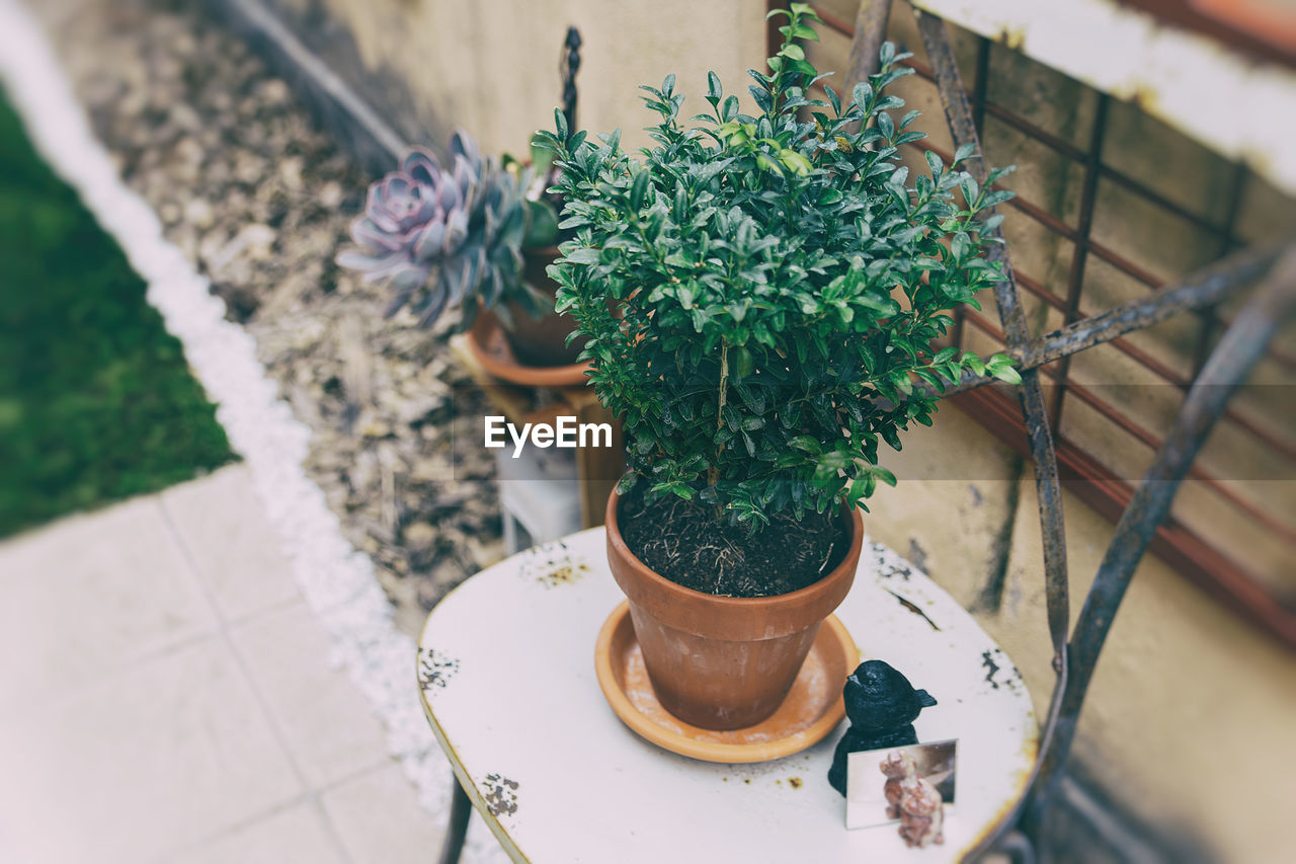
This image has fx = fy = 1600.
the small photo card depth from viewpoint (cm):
89.6
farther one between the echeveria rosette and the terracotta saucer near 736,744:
echeveria rosette
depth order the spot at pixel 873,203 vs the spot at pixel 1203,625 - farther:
spot at pixel 1203,625
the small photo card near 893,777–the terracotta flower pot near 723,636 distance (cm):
12.3
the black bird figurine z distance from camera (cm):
90.9
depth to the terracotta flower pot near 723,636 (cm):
89.8
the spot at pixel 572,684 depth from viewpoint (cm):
99.3
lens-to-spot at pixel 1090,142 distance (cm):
95.8
